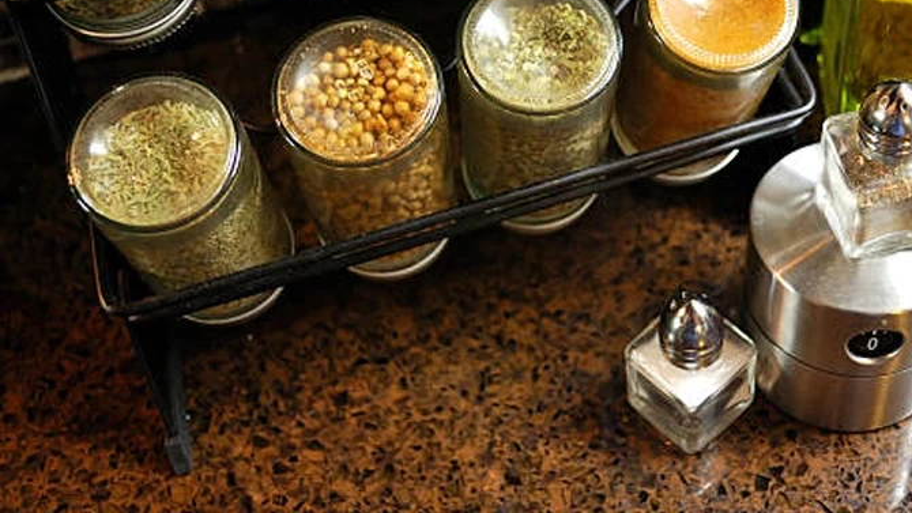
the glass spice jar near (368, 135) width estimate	4.2 centimetres
